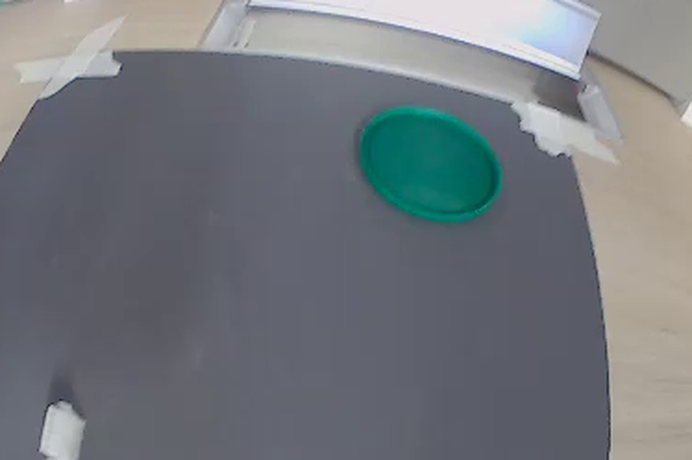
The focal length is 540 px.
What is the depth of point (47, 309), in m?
0.226
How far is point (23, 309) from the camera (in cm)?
22.4
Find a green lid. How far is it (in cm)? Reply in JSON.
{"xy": [428, 163], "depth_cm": 30.2}
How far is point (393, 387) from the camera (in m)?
0.238
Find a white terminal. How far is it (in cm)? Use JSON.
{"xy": [63, 433], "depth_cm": 18.9}
